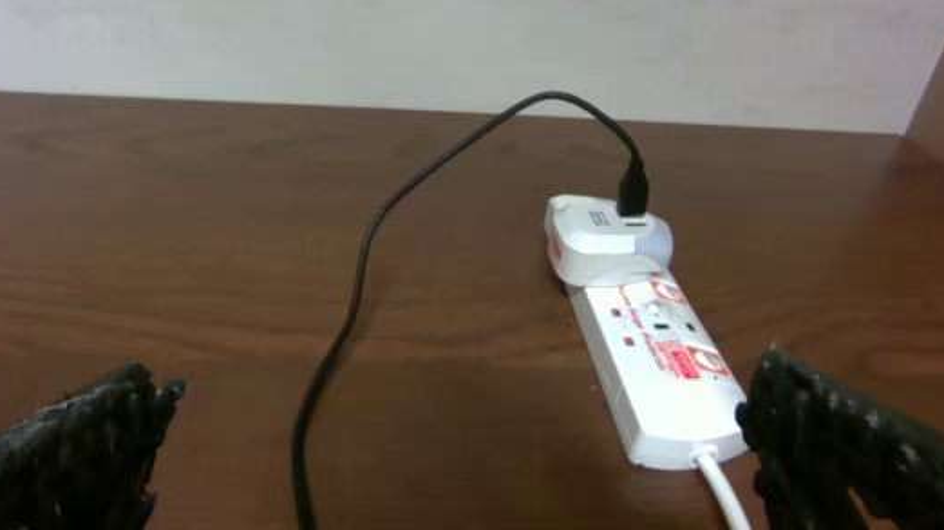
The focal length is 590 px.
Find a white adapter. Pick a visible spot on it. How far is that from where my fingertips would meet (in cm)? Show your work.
Where the fingertips would meet: at (436, 417), depth ≈ 9.5 cm
White adapter: at (673, 393), depth ≈ 27.6 cm
Forward = object depth - fingertip depth = 27.6 - 9.5 = 18.1 cm
Right of the fingertips ≈ 11.2 cm
Down from the fingertips ≈ 5.6 cm
Total distance = √(forward² + right² + down²) = √(18.1² + 11.2² + 5.6²) = 22.0 cm
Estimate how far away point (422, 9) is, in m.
0.569
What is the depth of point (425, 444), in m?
0.273
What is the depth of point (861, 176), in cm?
55.7
